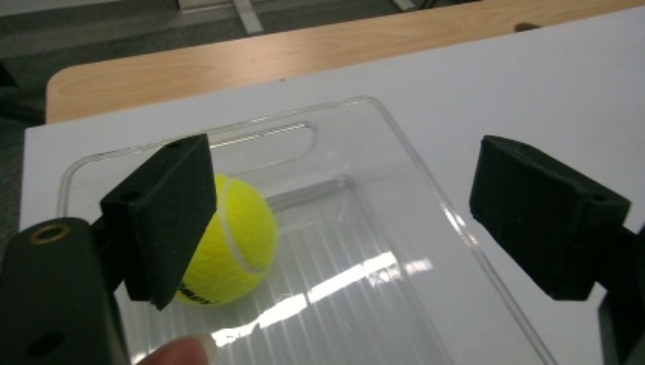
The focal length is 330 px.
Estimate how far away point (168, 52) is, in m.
0.345
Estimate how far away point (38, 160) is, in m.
0.238
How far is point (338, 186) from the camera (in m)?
0.242
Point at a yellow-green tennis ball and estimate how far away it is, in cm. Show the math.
Position in the image: (231, 260)
Opposite edges: (215, 303), (254, 189)
Size in the image = √((254 − 215)² + (303 − 189)²) = 120 px
Physical size ≈ 5.7 cm
Depth = focal length × physical size / size in the image = 330 × 5.7 / 120 = 15.7 cm
